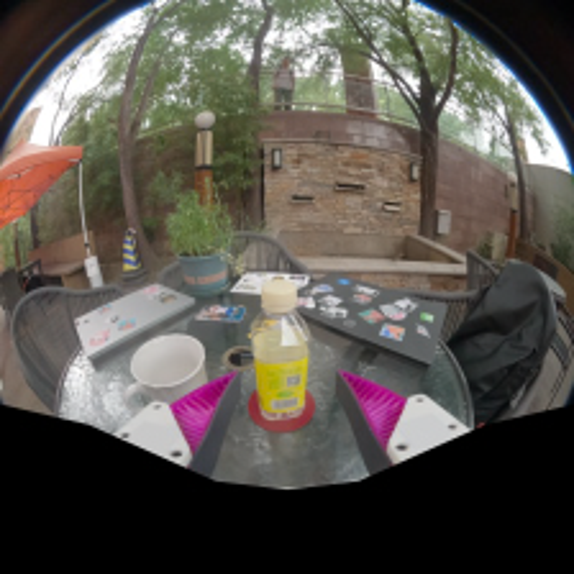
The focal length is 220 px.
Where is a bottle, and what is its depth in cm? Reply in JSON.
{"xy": [280, 360], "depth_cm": 20.5}
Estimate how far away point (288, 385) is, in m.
0.217
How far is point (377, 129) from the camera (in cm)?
267.2
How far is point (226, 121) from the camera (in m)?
2.089
